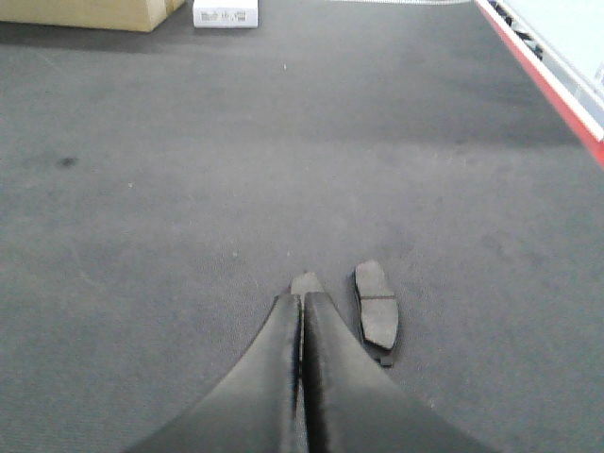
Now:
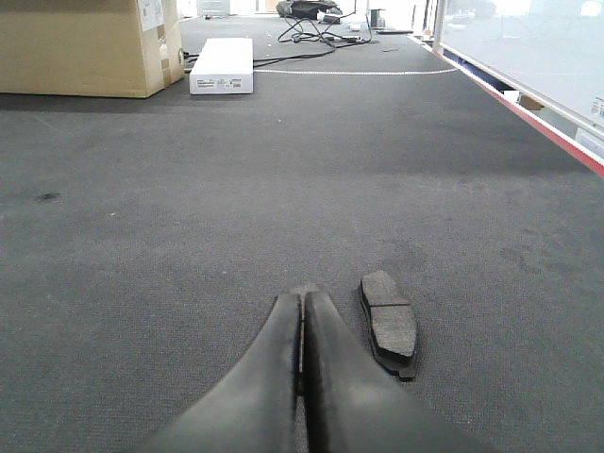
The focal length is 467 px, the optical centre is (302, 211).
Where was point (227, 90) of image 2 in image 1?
[232, 23]
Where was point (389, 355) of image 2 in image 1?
[373, 346]
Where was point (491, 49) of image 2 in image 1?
out of view
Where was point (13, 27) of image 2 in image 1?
out of view
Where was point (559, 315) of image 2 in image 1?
[521, 307]
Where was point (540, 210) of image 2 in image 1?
[525, 191]
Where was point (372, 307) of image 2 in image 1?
[362, 298]
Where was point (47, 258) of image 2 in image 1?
[76, 233]
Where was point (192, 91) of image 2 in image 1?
[195, 23]
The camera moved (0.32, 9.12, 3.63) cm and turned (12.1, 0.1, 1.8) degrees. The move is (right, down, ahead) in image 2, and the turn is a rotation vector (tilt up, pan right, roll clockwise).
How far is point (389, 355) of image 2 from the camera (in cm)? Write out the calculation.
Match in image 1: (373, 346)
Lens distortion: small
With the camera's turn undone = (373, 346) rotated by (-12.1, -0.1, -1.8) degrees = (385, 459)
Shift in y = 459 - 355 = 104 px
Pixels from centre = 459 - 211 = 248 px
Depth = (focal length × move down - pixels from centre × move ahead) / shift = (467 × 9.12 - 248 × 3.63) / 104 = (4259.04 - 900.24) / 104 = 3358.8 / 104 = 32.3 cm
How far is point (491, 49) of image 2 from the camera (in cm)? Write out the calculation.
Match in image 1: out of view, so can't triangulate
Estimated depth ≈ 119.1 cm
